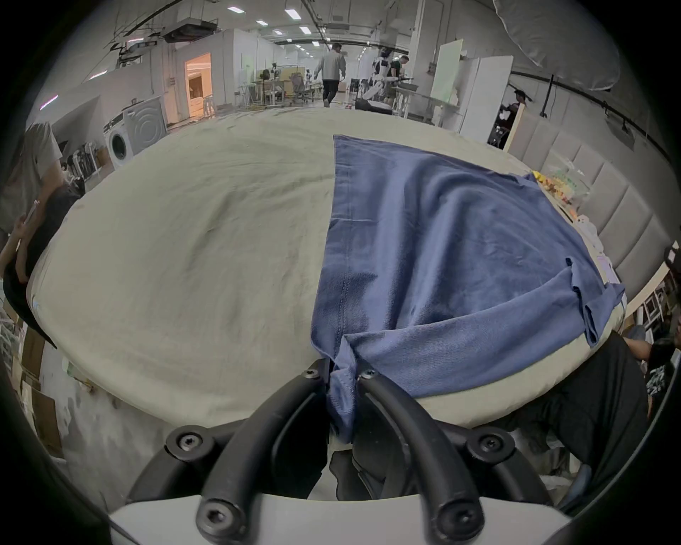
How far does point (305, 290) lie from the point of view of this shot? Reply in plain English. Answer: Around 13.4 centimetres.
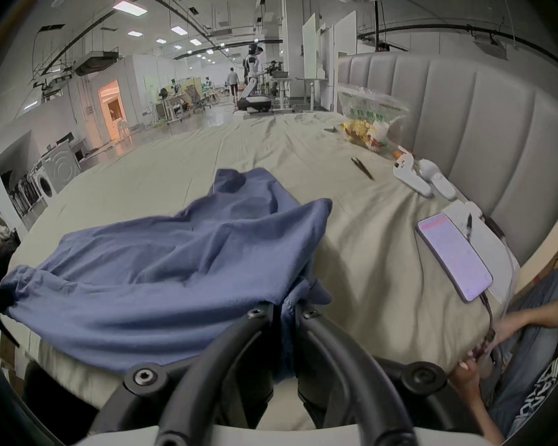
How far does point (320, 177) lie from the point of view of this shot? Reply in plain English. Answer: Around 39.1 centimetres.
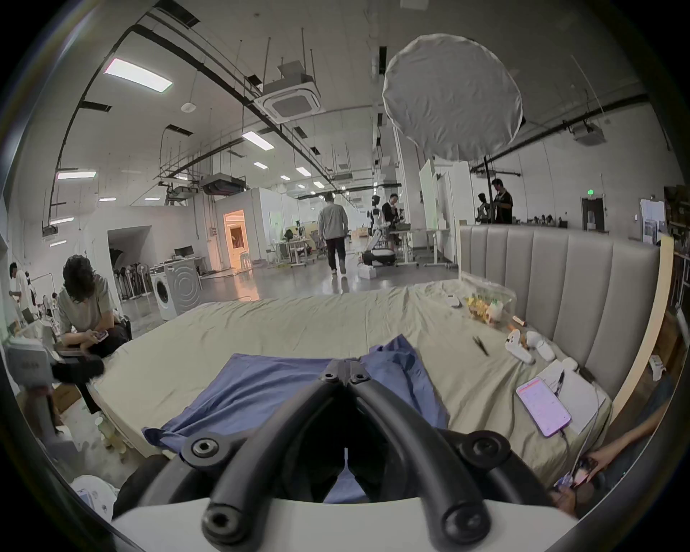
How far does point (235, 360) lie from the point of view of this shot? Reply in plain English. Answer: Around 60.3 centimetres.
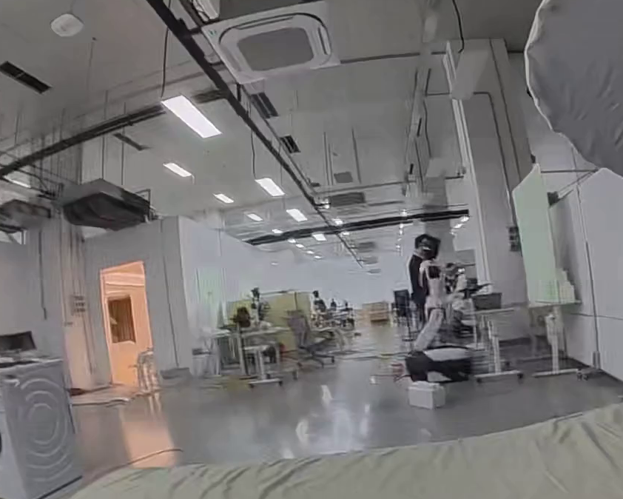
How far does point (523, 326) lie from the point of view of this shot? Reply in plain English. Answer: Around 531.3 centimetres.
